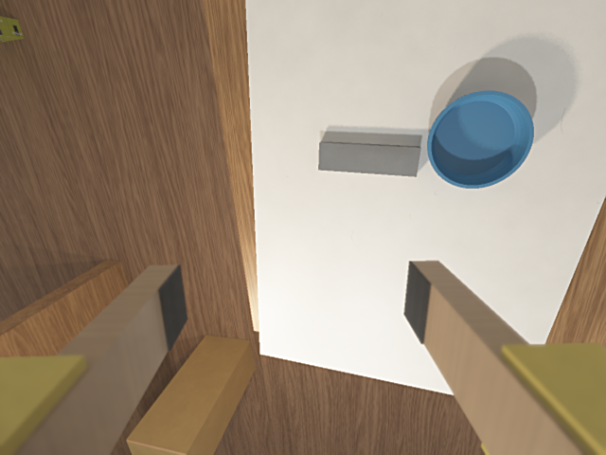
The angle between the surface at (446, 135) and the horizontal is 0 degrees.
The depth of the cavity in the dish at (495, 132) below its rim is 0.02 m.
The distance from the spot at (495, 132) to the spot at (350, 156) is 0.14 m.
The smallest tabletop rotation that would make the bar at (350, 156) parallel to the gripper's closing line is 1 degree.
